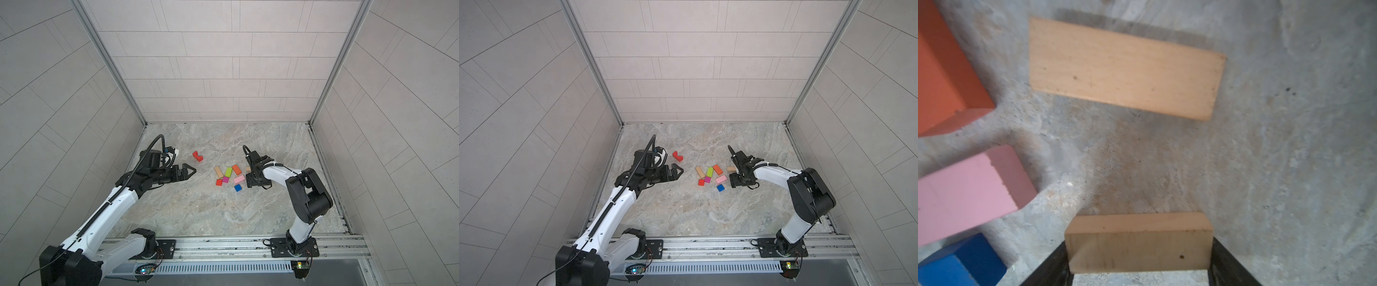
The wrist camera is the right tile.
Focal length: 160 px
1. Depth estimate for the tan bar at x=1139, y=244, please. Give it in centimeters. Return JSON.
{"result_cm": 7.8}
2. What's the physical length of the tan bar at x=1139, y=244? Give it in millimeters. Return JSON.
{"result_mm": 72}
